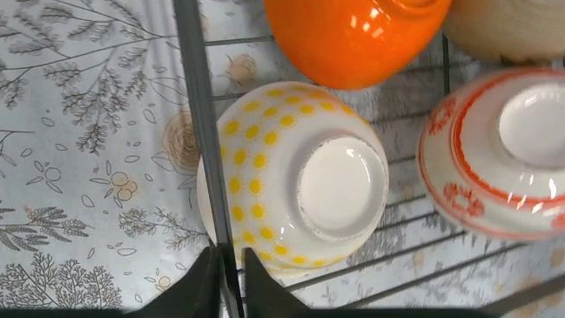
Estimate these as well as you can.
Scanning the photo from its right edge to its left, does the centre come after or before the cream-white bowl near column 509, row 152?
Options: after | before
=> after
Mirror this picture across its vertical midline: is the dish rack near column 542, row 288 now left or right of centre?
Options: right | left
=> left
